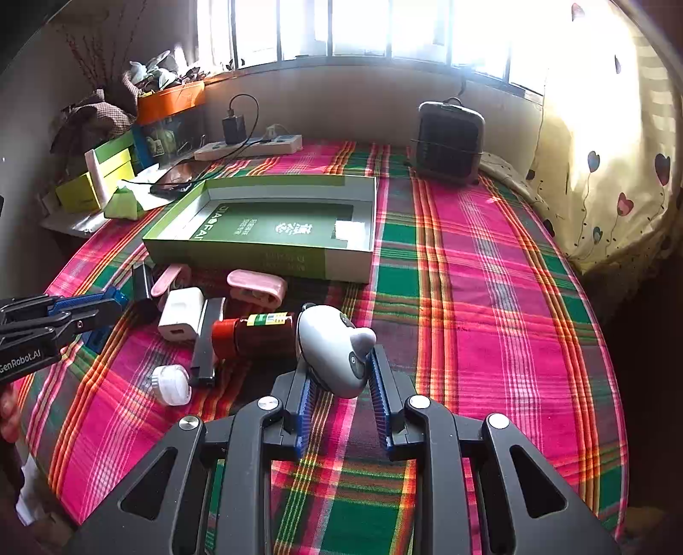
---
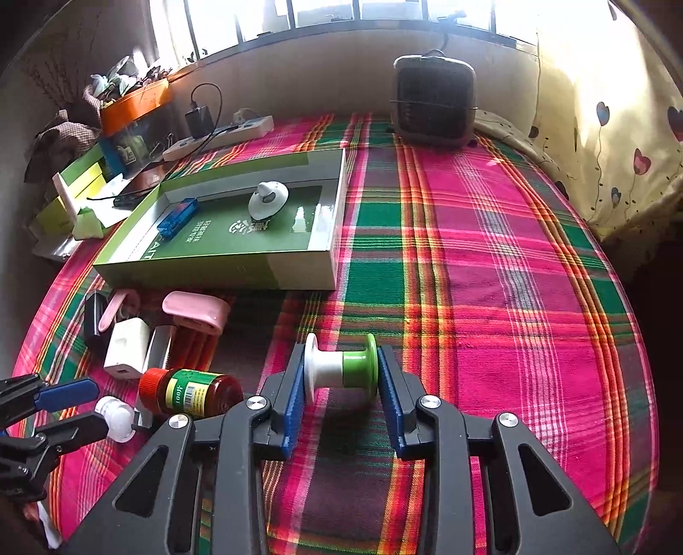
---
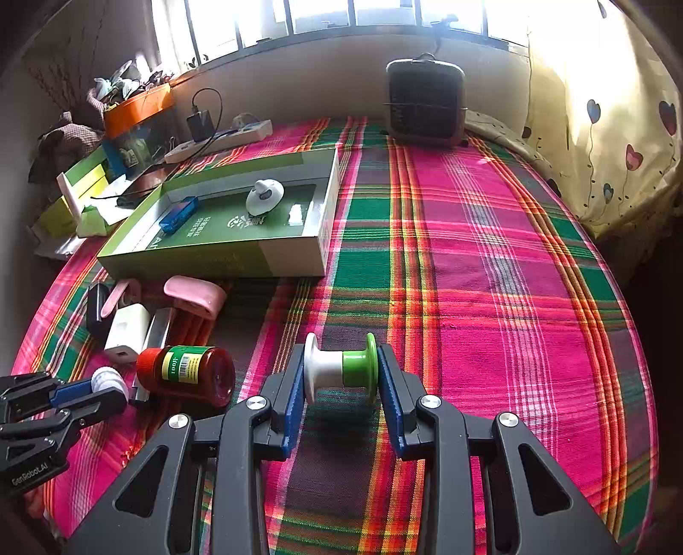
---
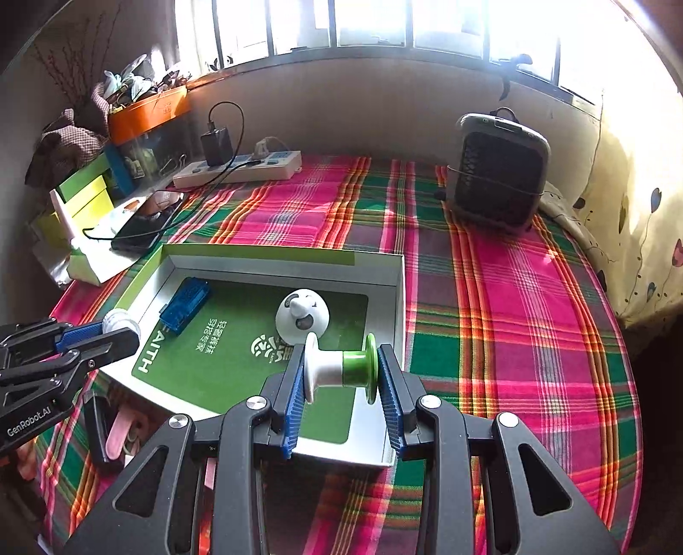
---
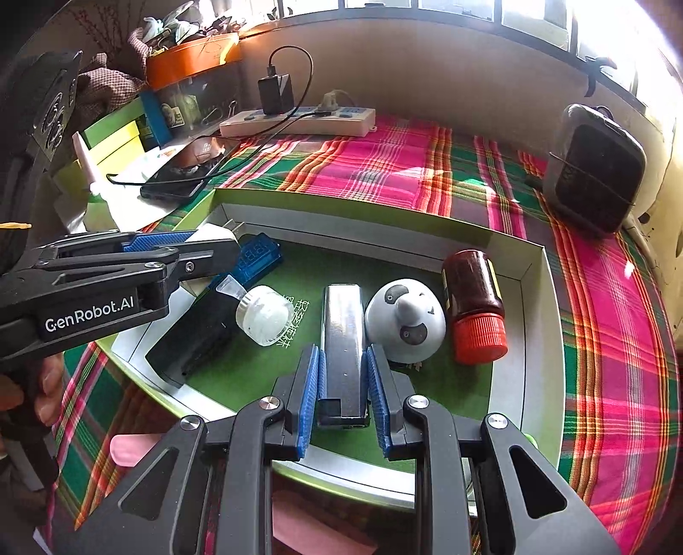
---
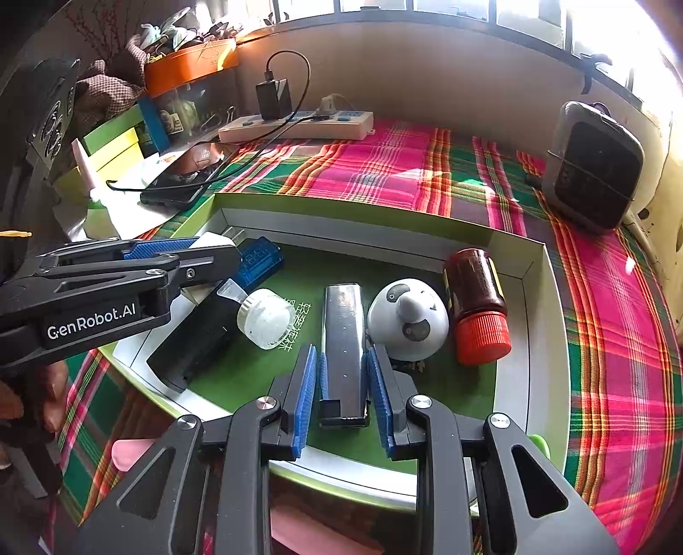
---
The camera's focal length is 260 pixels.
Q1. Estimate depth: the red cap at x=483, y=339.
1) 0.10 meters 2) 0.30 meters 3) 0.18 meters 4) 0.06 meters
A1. 1

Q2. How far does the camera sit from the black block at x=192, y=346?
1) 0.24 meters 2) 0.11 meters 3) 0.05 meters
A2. 2

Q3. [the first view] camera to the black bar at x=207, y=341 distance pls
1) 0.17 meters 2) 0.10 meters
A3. 1

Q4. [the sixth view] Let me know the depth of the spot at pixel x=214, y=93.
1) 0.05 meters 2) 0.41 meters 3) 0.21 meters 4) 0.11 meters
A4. 2

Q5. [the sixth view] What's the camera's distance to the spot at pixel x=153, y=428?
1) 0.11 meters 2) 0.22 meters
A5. 1

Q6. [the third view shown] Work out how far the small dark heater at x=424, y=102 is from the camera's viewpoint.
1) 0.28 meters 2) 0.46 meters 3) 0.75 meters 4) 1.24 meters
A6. 1

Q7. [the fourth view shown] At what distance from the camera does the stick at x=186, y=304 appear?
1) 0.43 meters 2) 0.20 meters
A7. 2

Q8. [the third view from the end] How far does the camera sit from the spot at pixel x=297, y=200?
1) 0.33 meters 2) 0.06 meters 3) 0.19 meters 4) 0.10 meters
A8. 1

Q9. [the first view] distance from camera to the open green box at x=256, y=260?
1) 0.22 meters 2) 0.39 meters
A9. 1

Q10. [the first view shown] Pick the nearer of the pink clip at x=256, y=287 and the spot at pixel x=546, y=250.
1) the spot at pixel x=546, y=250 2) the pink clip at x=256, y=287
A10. 2

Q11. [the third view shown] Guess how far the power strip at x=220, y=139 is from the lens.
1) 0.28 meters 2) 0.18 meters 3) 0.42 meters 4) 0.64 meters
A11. 3

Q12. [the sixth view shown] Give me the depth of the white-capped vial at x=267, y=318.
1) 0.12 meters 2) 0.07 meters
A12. 1

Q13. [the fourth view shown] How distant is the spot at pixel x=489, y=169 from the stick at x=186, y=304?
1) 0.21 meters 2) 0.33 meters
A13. 2

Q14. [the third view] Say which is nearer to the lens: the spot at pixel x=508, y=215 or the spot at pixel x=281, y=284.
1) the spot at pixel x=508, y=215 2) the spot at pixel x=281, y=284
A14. 2

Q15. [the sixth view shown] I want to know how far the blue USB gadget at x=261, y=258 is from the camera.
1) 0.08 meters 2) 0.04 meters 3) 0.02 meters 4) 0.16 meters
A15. 4

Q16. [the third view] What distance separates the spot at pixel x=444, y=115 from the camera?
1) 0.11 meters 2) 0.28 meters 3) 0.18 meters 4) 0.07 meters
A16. 2

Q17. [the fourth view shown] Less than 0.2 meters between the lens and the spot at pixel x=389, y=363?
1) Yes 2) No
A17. 1

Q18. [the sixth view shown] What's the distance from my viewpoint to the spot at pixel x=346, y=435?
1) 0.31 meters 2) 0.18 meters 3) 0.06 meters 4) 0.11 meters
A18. 4

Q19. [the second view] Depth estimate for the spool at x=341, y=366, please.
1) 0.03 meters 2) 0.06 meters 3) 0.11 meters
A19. 3

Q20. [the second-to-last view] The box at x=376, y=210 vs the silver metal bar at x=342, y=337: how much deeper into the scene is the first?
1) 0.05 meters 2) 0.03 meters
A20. 2

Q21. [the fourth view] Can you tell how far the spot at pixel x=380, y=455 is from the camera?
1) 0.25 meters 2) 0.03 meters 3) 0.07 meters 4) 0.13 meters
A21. 4

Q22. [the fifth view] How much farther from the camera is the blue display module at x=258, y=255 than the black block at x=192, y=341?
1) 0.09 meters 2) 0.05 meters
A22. 2

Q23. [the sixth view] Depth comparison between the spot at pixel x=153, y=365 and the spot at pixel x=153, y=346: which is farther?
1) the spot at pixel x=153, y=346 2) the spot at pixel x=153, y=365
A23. 1

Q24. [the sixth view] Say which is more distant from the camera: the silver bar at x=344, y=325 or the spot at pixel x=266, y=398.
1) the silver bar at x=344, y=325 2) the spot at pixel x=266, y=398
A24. 1

